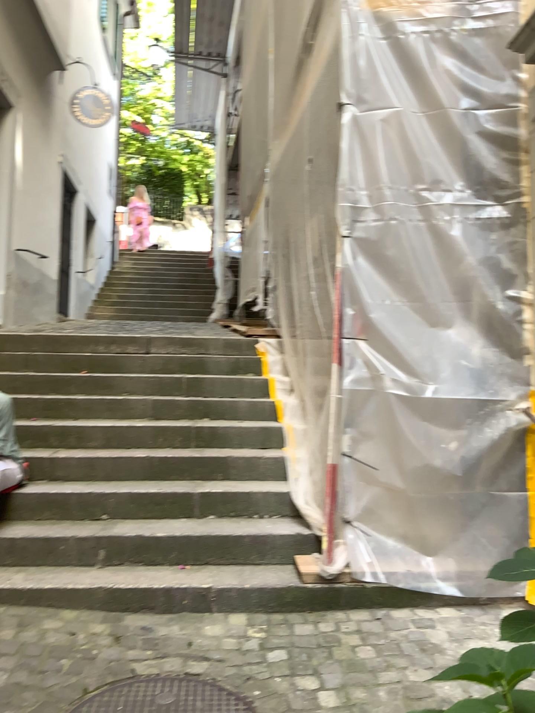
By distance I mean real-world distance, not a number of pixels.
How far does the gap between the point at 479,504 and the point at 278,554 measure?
1030 mm

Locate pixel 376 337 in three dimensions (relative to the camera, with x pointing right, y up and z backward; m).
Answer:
(0.55, 0.09, -3.03)

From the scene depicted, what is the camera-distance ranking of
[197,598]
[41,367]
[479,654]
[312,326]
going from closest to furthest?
1. [479,654]
2. [197,598]
3. [312,326]
4. [41,367]

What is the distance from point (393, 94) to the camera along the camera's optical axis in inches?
122

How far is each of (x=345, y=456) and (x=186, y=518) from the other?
3.14ft

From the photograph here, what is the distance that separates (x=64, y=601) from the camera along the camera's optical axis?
2748 mm

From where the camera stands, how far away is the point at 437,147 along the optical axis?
306 cm

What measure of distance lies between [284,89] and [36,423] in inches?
124

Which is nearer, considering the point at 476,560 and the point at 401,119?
the point at 476,560

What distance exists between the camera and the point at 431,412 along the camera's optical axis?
292cm

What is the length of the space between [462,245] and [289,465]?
1700mm

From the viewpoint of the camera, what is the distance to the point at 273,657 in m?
2.39

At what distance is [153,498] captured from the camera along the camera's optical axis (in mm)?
3465

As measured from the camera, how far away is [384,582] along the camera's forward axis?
9.43 ft

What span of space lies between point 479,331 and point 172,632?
1999 mm

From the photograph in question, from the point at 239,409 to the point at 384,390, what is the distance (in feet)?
5.66

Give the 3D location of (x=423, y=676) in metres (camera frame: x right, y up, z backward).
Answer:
(0.57, -1.19, -2.21)

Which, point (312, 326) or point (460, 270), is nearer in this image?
point (460, 270)

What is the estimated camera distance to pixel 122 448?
3949mm

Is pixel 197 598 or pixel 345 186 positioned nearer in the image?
pixel 197 598

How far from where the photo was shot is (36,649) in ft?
7.82

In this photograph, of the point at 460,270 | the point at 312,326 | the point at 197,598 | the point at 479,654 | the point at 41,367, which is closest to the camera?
the point at 479,654

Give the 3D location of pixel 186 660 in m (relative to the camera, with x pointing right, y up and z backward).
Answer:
(-0.32, -1.21, -2.36)
